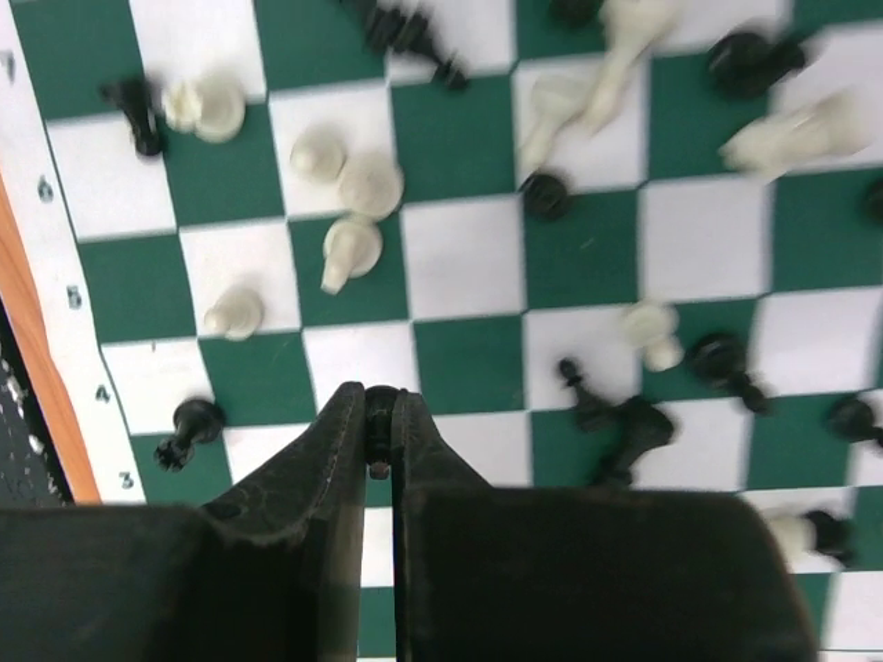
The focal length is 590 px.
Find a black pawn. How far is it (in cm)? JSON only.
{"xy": [197, 419], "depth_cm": 20.7}
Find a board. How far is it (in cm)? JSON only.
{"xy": [498, 290], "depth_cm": 19.2}
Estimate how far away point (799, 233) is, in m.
0.179
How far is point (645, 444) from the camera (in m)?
0.194
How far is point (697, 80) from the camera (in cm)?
16.8
